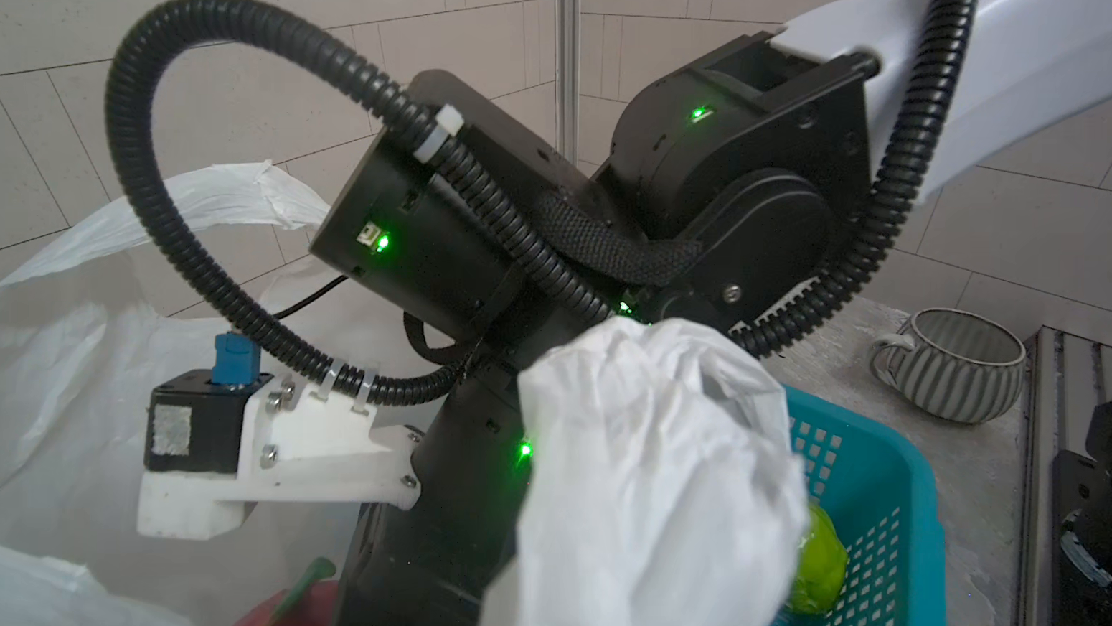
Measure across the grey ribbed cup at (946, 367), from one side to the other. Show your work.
Physical size ≈ 11.0 cm
Edge pixels: (927, 412), (971, 313)
Size in pixels = √((971 - 927)² + (412 - 313)²) = 108 px
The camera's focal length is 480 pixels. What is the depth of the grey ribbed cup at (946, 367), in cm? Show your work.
Depth = focal length · physical size / size in pixels = 480 · 11.0 / 108 = 48.9 cm
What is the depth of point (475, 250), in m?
0.131
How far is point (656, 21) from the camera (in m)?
0.778
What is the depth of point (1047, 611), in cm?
34.0
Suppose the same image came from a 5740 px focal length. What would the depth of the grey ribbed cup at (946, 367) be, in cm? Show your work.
Depth = focal length · physical size / size in pixels = 5740 · 11.0 / 108 = 584.6 cm
